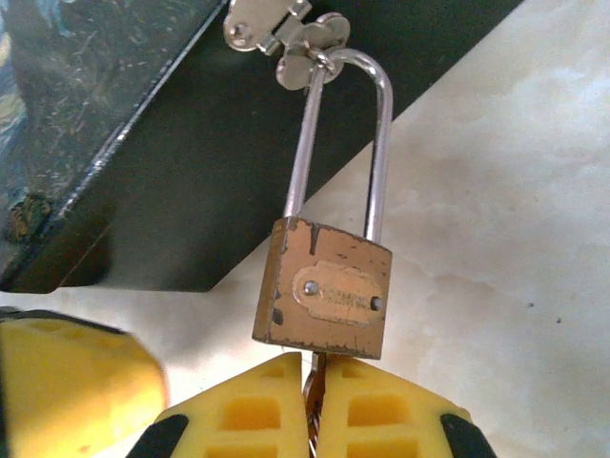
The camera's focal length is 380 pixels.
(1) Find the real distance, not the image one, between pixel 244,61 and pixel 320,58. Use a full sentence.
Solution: The Euclidean distance from pixel 244,61 to pixel 320,58 measures 19 mm.
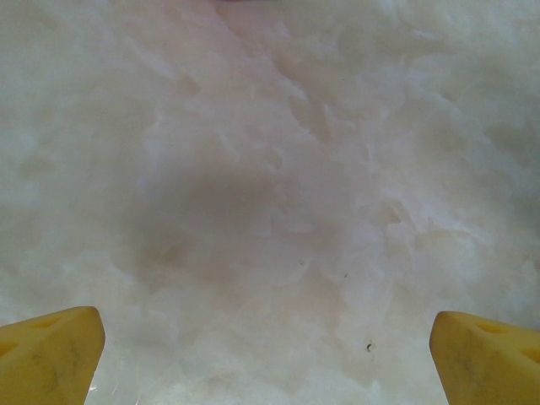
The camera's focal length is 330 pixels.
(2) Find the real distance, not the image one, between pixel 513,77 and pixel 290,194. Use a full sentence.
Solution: The Euclidean distance from pixel 513,77 to pixel 290,194 measures 158 mm.
